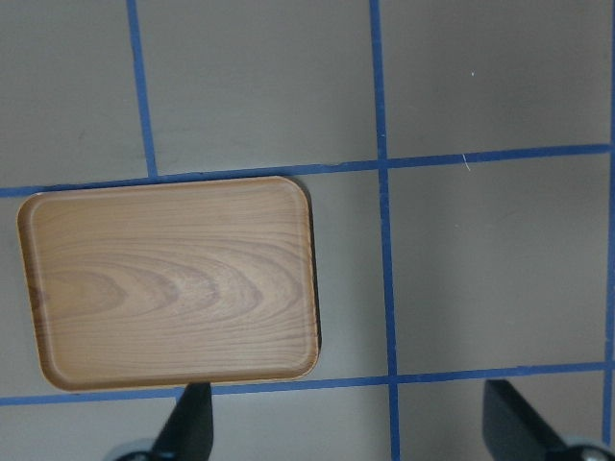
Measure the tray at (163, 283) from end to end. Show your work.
Actual size ≈ 31.0 cm
Endpoints: (30, 294), (313, 275)
Apparent size = √((313 − 30)² + (294 − 275)²) = 284 px
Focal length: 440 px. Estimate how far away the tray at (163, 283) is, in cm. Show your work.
Depth = focal length × actual size ÷ apparent size = 440 × 31.0 ÷ 284 = 48.0 cm
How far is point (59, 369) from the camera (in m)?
0.50
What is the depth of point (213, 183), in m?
0.47
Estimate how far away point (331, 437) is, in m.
0.51
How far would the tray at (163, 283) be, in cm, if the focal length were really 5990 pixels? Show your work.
Depth = focal length × actual size ÷ apparent size = 5990 × 31.0 ÷ 284 = 653.8 cm
